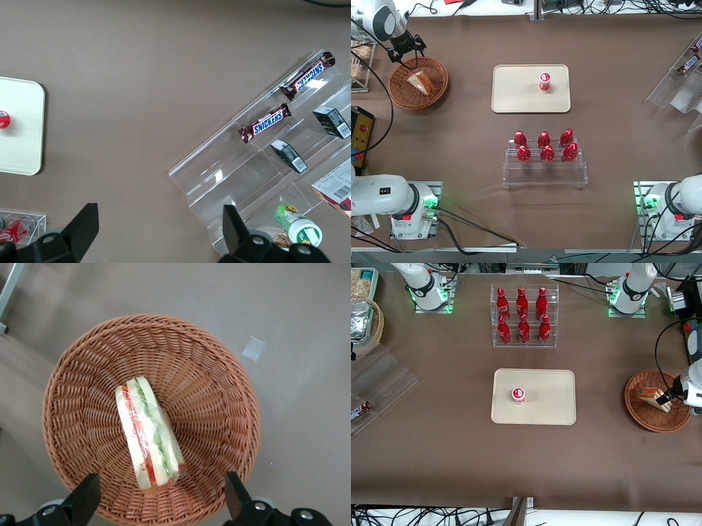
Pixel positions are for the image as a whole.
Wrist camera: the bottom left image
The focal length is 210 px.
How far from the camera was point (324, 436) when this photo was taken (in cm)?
31.6

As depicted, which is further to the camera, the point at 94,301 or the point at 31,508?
the point at 31,508

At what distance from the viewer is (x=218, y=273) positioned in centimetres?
30.4

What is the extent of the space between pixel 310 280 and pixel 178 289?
0.18 metres

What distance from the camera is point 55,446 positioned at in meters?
0.30

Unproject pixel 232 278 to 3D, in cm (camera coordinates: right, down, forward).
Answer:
(8.0, -17.2, 30.3)

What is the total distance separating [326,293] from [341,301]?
24mm

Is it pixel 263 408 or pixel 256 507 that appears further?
pixel 263 408

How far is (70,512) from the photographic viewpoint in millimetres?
108

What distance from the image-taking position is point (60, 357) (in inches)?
11.21

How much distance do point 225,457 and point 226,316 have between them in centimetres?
20.5

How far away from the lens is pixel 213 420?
0.32 m

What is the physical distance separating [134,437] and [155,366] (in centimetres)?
11.4

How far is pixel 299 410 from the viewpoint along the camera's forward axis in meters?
0.32

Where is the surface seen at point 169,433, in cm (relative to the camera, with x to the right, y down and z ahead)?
(-0.9, 4.2, 24.9)

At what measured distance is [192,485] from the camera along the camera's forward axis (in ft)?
1.05
